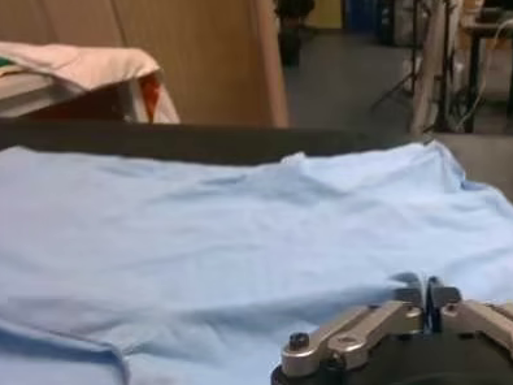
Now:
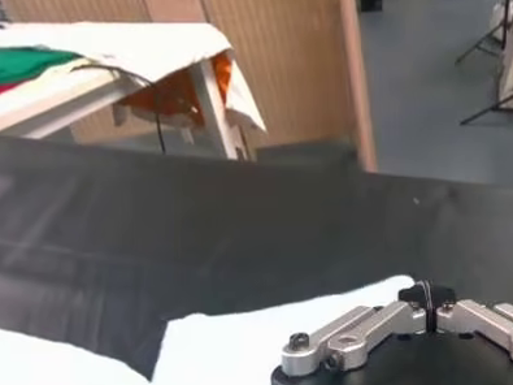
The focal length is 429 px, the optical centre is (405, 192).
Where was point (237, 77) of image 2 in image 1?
[164, 99]
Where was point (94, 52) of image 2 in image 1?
[27, 61]
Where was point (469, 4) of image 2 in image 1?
[381, 62]
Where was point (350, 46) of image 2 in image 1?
[272, 79]
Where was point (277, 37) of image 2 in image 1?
[199, 74]
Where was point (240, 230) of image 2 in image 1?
[200, 155]
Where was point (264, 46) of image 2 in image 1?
[186, 82]
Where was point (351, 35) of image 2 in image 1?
[273, 69]
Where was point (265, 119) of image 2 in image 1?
hidden
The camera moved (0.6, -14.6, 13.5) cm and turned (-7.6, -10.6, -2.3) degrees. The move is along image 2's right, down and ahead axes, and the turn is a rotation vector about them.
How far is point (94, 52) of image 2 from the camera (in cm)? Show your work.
Same point in image 1: (27, 61)
Lens distortion: small
With the camera's turn undone = (27, 61) rotated by (7.6, 10.6, 2.3) degrees = (141, 5)
Parallax in x = 141 - 94 = 47 px
Pixels from centre = 141 - 405 = -264 px
Depth = (focal length × move right - pixels from centre × move ahead) / parallax = (429 × 0.6 - (-264) × 13.5) / 47 = (257.4 - (-3564)) / 47 = 3821.4 / 47 = 81.3 cm
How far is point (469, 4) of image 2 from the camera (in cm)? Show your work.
Same point in image 1: (381, 62)
Lens distortion: small
With the camera's turn undone = (381, 62) rotated by (7.6, 10.6, 2.3) degrees = (468, -4)
Parallax in y = -4 - 4 = -8 px, too small to triangulate
Depth by eye ≈ 451.0 cm
